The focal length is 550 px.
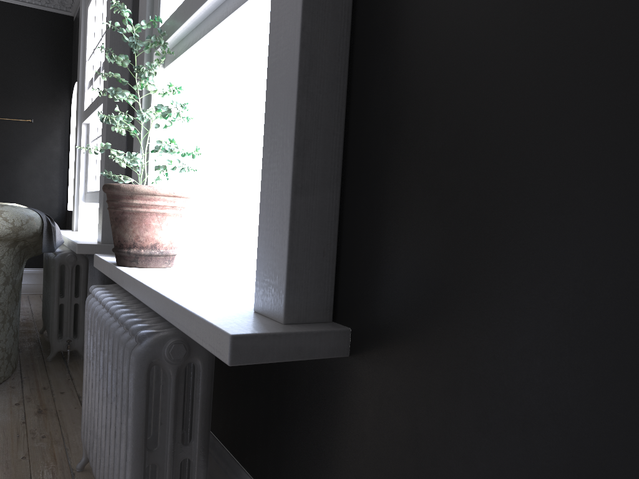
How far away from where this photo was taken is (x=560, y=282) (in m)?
0.81

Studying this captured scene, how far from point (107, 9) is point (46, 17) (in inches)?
153

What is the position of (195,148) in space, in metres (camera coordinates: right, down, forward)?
(-0.64, -0.53, 2.85)

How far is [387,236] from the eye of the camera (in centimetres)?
118

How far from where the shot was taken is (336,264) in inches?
53.2

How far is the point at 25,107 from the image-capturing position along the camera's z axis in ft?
22.3

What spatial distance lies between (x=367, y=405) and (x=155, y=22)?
1.98 meters

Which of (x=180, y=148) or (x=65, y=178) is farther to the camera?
(x=65, y=178)

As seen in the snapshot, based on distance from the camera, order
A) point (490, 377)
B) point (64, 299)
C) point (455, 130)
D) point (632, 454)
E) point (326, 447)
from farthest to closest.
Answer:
point (64, 299), point (326, 447), point (455, 130), point (490, 377), point (632, 454)

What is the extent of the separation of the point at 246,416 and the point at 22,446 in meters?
1.48

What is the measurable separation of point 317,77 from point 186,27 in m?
1.20

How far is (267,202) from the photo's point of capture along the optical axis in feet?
4.52

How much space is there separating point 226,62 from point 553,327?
8.20 ft

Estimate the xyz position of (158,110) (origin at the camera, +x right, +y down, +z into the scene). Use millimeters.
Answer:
(-693, -604, 2377)

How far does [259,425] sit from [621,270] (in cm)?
127

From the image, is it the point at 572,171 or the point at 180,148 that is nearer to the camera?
the point at 572,171

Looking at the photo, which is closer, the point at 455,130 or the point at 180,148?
the point at 455,130

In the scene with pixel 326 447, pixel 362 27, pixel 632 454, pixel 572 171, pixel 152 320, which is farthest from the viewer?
pixel 152 320

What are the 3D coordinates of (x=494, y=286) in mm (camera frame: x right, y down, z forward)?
(290, 60, 916)

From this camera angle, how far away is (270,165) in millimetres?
1369

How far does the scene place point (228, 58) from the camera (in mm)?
2902

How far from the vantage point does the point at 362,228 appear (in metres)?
1.26

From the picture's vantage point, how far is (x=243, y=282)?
2.03 m
